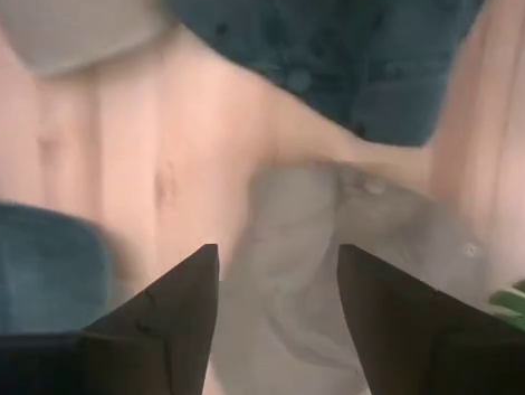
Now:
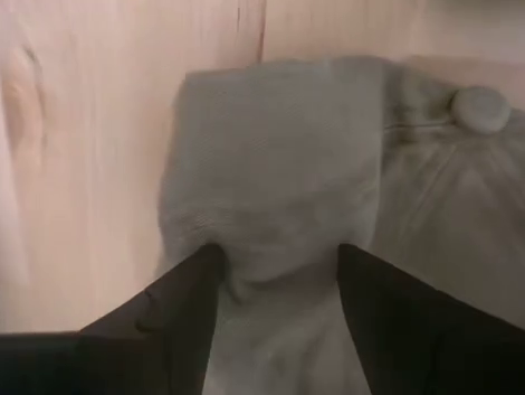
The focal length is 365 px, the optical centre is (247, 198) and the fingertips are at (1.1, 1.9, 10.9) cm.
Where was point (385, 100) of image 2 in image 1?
[334, 180]
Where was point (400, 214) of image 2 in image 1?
[346, 232]
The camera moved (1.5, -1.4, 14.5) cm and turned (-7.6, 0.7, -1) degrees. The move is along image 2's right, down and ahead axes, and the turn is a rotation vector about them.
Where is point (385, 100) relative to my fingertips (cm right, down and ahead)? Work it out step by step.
In image 1: (334, 180)
Lens distortion: small
With the camera's turn undone = (334, 180) rotated by (7.6, -0.7, 1) degrees = (331, 132)
Disparity in x = 331 - 385 = -54 px
Pixels from centre = 331 - 247 = 84 px
Depth = (focal length * move right - pixels from centre * move ahead) / disparity = (365 * 1.5 - 84 * 14.5) / (-54) = (547.5 - 1218) / (-54) = -670.5 / (-54) = 12.4 cm
Right of the camera = (x - centre x) * depth / focal length = (385 - 247) * 12.4 / 365 = 4.7 cm
Down from the camera = (y - centre y) * depth / focal length = (100 - 198) * 12.4 / 365 = -3.3 cm
Offset = (right, down, depth) - fingertips = (4.7, -3.3, 12.4) - (1.1, 1.9, 10.9) = (3.6, -5.2, 1.5) cm
Is that point where the fingertips would close? no
